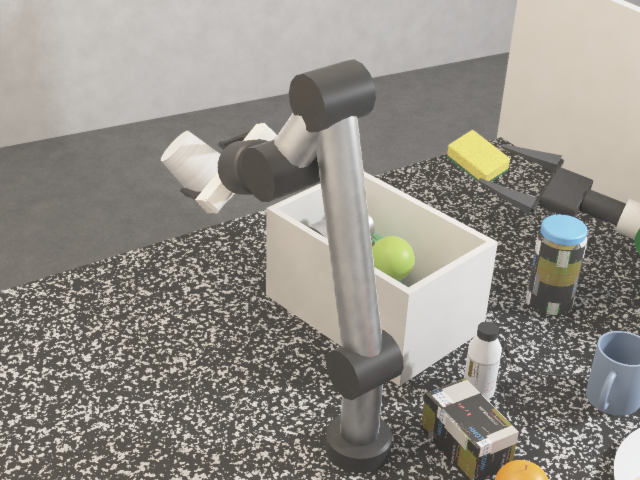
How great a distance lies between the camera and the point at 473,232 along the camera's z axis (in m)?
1.528

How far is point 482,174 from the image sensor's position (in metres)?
1.709

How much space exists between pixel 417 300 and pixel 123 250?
1.610 m

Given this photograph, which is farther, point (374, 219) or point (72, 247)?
point (72, 247)

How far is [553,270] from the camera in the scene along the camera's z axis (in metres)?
1.587

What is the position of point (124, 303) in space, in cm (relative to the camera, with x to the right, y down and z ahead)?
(-31.9, 10.3, 162.8)

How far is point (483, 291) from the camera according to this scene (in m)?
1.544

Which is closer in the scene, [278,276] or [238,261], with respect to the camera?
[278,276]

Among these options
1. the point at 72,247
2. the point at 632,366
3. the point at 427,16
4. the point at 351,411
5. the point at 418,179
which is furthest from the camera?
the point at 427,16

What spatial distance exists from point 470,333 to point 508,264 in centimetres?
23.2

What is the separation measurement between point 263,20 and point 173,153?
7.291 ft

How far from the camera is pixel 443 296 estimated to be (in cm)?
146.1

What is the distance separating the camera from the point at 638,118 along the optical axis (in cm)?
182.6

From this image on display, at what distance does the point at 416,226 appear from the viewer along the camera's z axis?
161.1cm

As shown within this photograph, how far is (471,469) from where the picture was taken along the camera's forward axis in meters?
1.314

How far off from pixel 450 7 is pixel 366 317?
2.895 metres

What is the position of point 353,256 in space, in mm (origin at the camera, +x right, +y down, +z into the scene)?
(40, 20, 1201)

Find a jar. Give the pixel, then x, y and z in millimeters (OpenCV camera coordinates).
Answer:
[556,264], at (374, 39, 1579)
